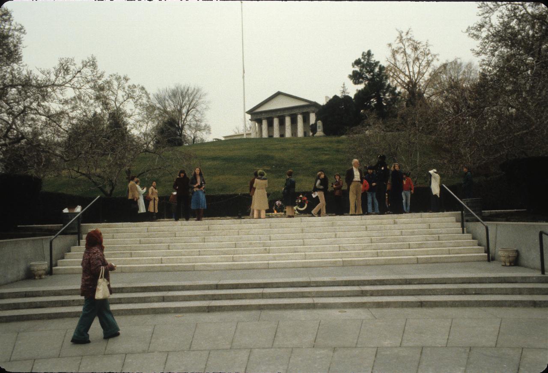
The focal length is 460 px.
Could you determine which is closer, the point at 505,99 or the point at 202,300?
the point at 202,300

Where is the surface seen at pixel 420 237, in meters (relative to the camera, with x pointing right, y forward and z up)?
(4.00, 12.54, -1.41)

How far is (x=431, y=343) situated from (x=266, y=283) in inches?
142

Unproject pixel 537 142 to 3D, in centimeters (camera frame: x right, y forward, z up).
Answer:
(970, 1683, 160)

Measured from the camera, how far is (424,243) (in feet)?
39.8

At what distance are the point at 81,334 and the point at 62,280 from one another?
14.3 ft

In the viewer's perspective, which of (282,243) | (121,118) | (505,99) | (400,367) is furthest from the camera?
(121,118)

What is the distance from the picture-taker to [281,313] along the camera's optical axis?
7.62 m

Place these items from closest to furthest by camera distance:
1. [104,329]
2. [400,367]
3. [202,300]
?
1. [400,367]
2. [104,329]
3. [202,300]

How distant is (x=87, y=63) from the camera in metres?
16.4

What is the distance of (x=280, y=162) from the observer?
46.6m

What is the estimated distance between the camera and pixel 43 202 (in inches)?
830

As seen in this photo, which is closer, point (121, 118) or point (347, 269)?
point (347, 269)

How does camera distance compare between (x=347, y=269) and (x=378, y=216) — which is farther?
(x=378, y=216)

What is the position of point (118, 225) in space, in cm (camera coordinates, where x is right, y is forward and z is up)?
(-489, 1445, -124)

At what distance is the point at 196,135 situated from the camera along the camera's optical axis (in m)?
76.6

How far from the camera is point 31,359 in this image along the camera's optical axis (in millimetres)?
6109

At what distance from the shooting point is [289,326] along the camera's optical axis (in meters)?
6.89

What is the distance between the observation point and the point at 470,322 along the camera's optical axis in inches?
270

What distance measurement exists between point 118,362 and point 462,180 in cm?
3627

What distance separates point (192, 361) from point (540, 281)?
667cm

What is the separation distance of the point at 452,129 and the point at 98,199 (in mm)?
15656

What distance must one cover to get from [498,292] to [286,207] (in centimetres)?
872
